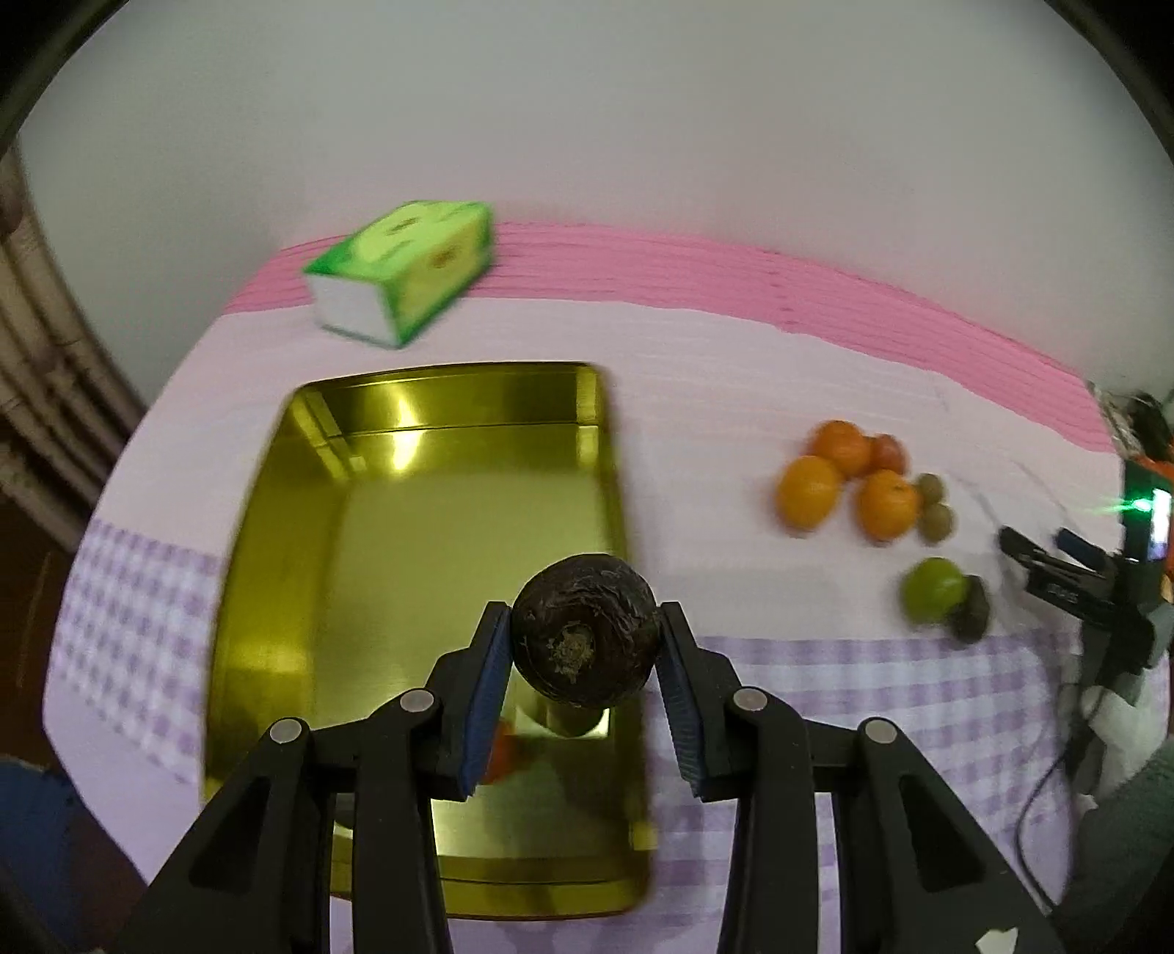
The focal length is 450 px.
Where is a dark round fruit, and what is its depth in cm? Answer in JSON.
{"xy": [585, 624], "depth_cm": 9.6}
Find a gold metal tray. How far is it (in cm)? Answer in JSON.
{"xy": [409, 498], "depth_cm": 22.0}
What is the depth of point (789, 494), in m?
0.212
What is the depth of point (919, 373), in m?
0.300
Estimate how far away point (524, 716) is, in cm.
16.8
